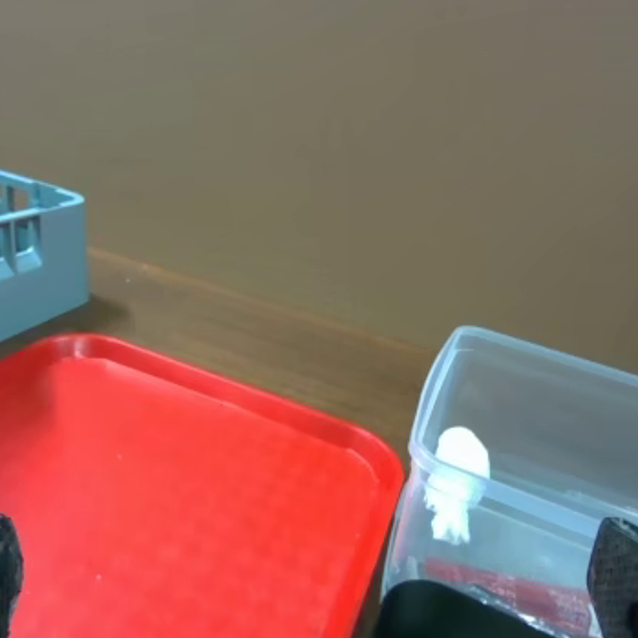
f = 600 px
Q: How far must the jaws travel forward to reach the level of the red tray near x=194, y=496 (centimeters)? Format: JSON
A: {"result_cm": 21.5}
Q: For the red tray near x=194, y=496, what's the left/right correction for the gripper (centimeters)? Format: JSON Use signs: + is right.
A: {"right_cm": -6.9}
